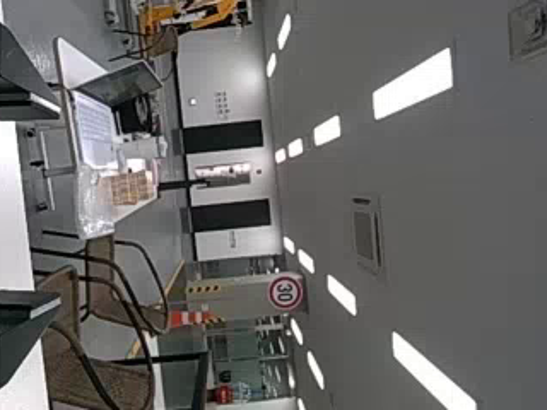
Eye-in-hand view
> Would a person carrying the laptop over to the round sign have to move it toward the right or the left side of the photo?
right
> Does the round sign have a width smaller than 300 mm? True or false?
false
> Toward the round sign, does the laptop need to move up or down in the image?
down
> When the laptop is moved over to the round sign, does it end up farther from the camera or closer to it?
farther
